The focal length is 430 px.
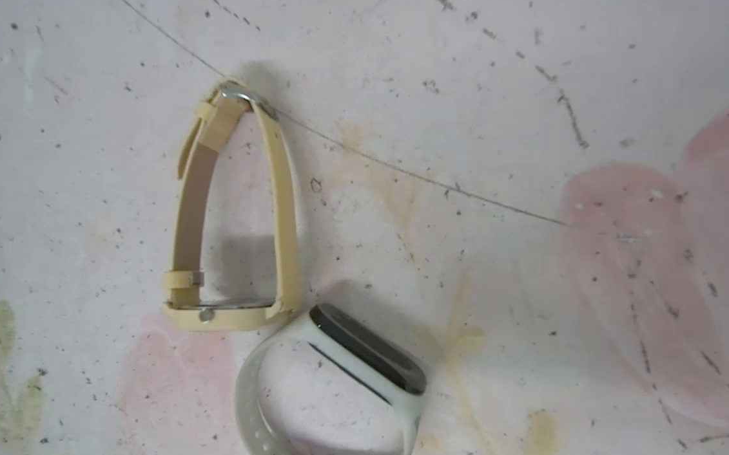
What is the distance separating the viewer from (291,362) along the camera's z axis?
0.164 meters

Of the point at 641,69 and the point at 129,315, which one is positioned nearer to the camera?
the point at 641,69

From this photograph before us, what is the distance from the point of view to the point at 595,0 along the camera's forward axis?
0.137 meters

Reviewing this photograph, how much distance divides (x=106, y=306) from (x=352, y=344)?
0.109m

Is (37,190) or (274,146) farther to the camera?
(37,190)

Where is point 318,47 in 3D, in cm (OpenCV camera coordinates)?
(-1.5, -5.8, 15.7)

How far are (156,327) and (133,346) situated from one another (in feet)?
0.044

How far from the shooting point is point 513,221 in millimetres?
144

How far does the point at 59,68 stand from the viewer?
18.0 cm

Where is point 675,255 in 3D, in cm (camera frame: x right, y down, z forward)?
(10.0, 0.9, 13.3)

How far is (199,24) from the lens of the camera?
16.7 centimetres

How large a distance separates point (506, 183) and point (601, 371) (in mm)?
67

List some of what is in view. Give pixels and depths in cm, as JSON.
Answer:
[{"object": "desk", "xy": [513, 82], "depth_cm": 14.3}]

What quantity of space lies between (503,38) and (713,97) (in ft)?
0.217

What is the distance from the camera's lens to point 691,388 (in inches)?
5.24

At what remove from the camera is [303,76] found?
158mm

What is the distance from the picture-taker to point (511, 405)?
0.146m
